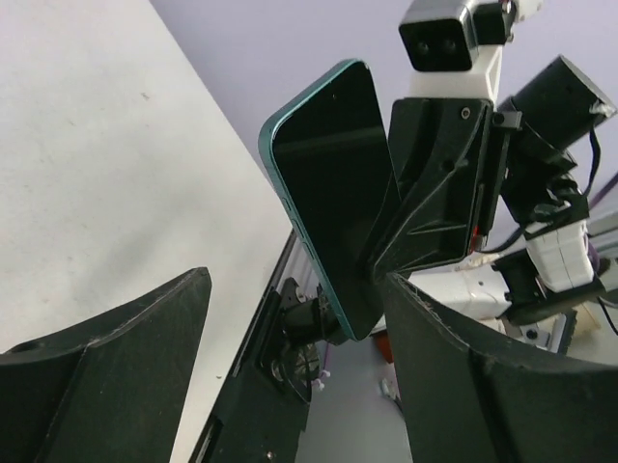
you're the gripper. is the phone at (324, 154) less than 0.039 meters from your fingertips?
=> No
